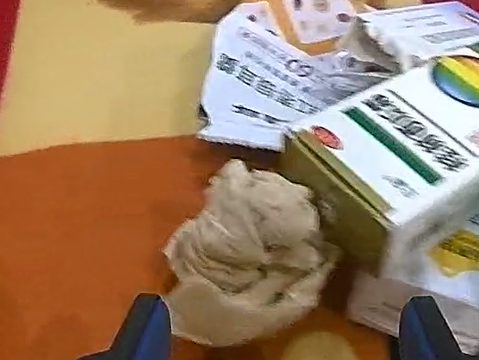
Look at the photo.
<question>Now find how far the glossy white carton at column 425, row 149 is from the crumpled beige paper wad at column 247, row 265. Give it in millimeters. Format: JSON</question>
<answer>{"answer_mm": 64}</answer>
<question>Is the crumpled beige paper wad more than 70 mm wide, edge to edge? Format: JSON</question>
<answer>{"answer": false}</answer>
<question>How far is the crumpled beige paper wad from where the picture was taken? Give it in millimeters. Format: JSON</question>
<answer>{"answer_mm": 161}</answer>
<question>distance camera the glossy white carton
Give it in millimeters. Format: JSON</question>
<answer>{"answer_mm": 165}</answer>
